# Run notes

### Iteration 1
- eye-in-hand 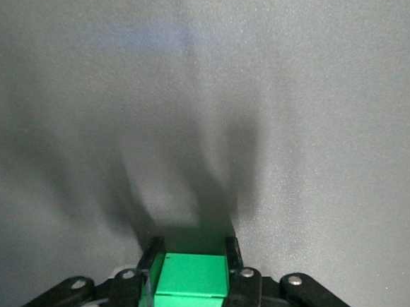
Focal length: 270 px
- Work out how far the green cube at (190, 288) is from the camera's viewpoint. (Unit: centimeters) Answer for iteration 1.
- Looks like 12.7 cm.

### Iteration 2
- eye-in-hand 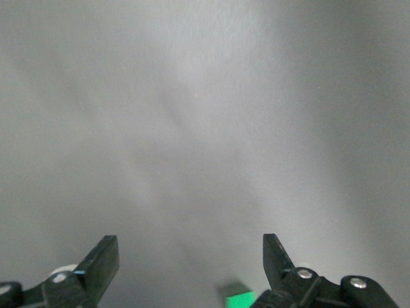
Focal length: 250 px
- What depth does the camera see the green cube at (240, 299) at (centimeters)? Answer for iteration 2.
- About 32.4 cm from the camera.
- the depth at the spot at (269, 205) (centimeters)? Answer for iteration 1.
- Somewhere near 14.8 cm.
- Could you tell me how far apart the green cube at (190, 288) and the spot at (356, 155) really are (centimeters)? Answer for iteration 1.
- Close to 10.7 cm.
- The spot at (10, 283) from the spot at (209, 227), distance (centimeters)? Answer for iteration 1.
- It's about 12.3 cm.
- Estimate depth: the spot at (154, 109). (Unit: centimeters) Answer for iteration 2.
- It's roughly 28.1 cm from the lens.
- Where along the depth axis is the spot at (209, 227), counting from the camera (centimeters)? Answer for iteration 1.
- Roughly 15.2 cm from the viewpoint.
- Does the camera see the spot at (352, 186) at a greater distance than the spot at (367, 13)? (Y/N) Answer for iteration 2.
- Y
